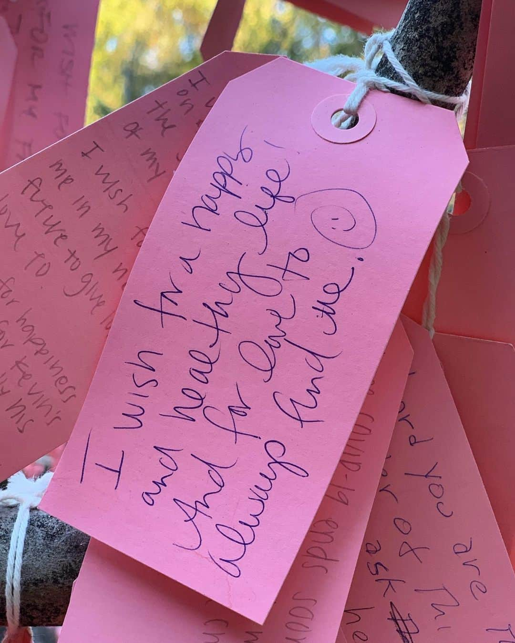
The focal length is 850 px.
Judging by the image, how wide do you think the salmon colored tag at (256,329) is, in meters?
Approximately 0.059m.
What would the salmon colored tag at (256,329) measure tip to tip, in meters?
Approximately 0.119m.
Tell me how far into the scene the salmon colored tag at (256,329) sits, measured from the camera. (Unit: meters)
Approximately 0.194m.
